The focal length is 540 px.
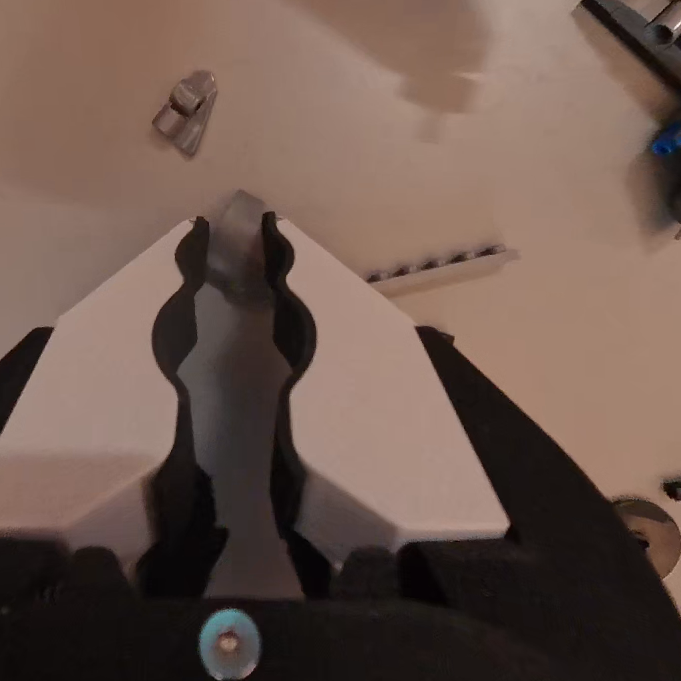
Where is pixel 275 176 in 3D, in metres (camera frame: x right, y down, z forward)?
(-0.020, -0.048, 0.150)

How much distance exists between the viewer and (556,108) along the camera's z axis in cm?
15.8

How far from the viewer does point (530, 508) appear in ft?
0.245

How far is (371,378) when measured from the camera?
3.47 inches

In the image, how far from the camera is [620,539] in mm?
74

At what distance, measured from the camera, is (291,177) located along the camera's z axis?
15.1 centimetres

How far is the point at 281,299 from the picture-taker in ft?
0.342

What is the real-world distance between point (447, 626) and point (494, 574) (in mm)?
12

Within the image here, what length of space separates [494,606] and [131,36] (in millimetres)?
156

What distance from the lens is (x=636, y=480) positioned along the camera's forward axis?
0.178m

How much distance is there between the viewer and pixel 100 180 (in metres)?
0.143

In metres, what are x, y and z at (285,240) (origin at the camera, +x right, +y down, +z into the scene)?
(-0.013, -0.023, 0.118)

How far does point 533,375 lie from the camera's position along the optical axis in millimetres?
169

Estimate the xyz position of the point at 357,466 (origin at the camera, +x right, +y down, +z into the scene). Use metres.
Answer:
(0.001, 0.016, 0.075)
